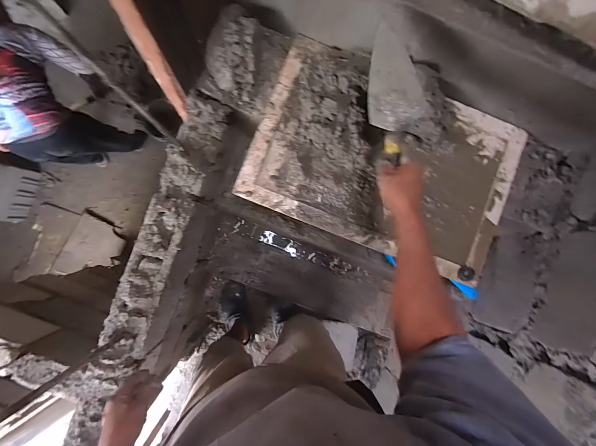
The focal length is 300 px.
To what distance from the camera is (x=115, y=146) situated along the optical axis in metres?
2.02

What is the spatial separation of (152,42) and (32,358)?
0.96 m

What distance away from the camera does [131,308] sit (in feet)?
2.27

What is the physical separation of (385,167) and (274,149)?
296mm

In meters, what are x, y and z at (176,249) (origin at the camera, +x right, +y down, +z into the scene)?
(-0.287, 0.062, 0.710)

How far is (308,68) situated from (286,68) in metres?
0.05

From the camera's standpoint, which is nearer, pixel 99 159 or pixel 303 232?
pixel 303 232

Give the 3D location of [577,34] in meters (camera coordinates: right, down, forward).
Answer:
(0.494, -0.333, 0.531)

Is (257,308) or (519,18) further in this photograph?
(257,308)

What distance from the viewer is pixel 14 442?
1.81 metres

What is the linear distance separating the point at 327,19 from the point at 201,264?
883mm

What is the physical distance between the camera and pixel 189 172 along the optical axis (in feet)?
2.31

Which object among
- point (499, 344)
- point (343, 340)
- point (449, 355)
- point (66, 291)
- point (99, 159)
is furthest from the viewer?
point (99, 159)

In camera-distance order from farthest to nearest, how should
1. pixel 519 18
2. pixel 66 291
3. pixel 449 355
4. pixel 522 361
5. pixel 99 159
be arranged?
pixel 99 159 > pixel 66 291 > pixel 522 361 > pixel 519 18 > pixel 449 355

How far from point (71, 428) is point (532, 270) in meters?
1.17

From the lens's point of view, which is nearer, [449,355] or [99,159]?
[449,355]

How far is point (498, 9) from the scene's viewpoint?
56.8cm

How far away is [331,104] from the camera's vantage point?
0.67m

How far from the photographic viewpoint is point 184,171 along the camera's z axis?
0.70 m

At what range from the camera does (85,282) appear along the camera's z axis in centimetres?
184.0

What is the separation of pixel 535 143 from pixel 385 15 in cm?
49.7

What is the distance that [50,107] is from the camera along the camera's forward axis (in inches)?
57.27

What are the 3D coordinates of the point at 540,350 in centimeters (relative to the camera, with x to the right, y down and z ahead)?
(55.5, 29.2, 68.9)
